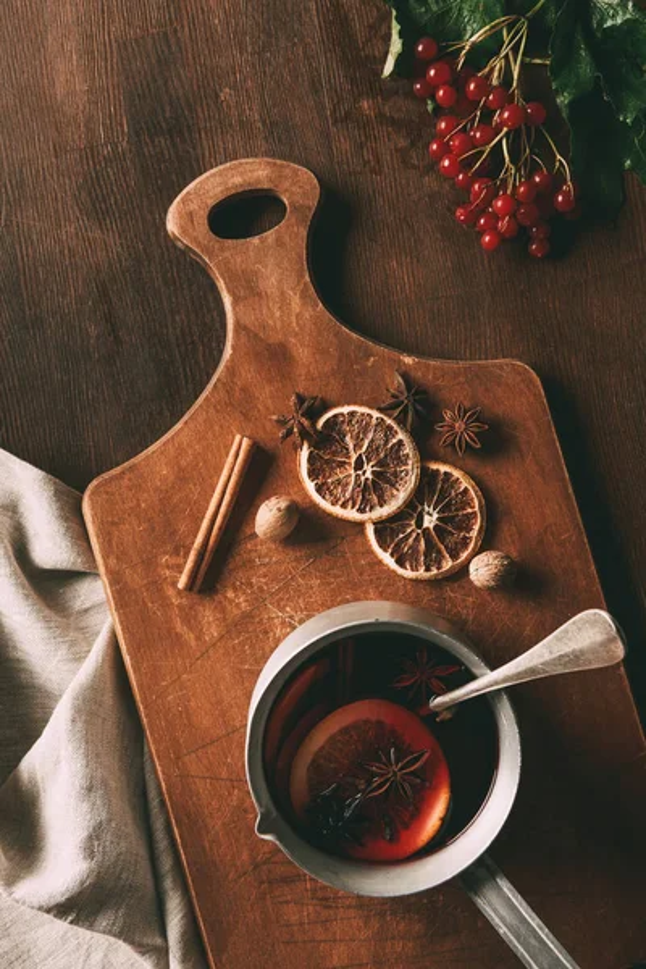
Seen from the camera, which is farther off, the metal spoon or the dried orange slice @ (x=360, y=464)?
The dried orange slice.
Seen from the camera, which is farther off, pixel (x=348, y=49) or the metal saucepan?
Pixel (x=348, y=49).
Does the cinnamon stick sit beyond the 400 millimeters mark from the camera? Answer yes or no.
Yes.
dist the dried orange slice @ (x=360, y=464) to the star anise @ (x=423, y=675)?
About 114 millimeters.
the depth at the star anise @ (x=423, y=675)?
About 732 millimeters.
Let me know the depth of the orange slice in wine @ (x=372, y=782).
About 723 millimeters.
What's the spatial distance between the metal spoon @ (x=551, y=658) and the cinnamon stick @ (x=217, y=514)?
About 203 millimeters.
